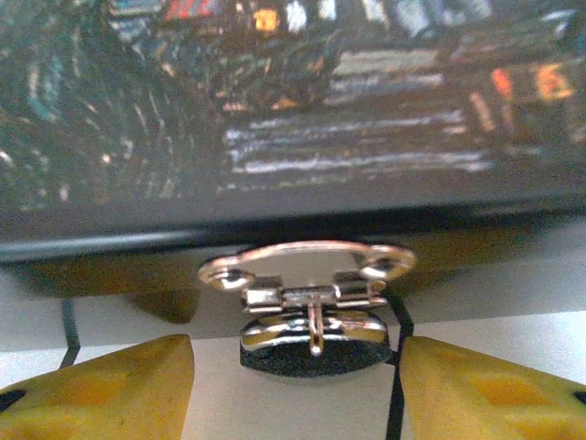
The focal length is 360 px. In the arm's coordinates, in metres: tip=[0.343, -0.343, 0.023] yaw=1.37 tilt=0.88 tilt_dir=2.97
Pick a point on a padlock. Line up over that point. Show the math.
Padlock: pixel (316, 333)
Where the gripper would land: (296, 354)
Error right in the image: about 0.005 m
Error up in the image: about 0.003 m
Image right, in the arm's axes = (cos(yaw), sin(yaw)) = (cos(1.37), sin(1.37)) = (0.199, 0.980)
Image up, in the arm's axes = (-sin(yaw), cos(yaw)) = (-0.980, 0.199)
Move = error right * image right + error up * image up = 0.005 * (0.199, 0.980) + 0.003 * (-0.980, 0.199) = (-0.002, 0.005) m
New position = tip + move = (0.343, -0.343) + (-0.002, 0.005) = (0.341, -0.338) m
Distance to move = sqrt((-0.002)^2 + 0.005^2) = 0.005 m
Lined up before moving (within 0.02 m)? 0.005 < 0.02, so yes
